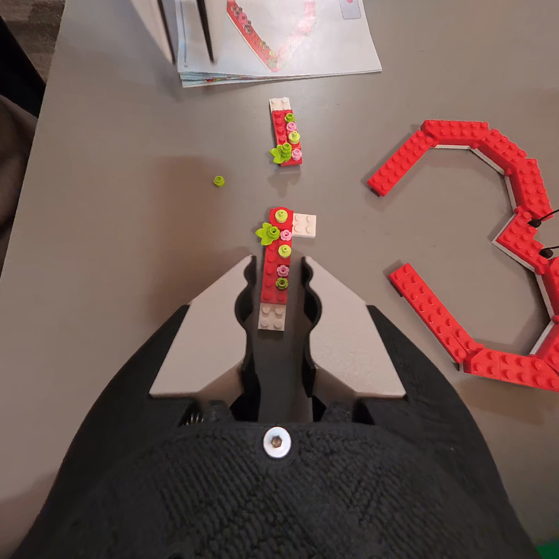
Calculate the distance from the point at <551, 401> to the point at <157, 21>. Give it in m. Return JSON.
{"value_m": 0.30}
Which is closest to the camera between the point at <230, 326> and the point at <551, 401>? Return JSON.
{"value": "point at <230, 326>"}
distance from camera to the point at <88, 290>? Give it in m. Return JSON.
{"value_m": 0.15}
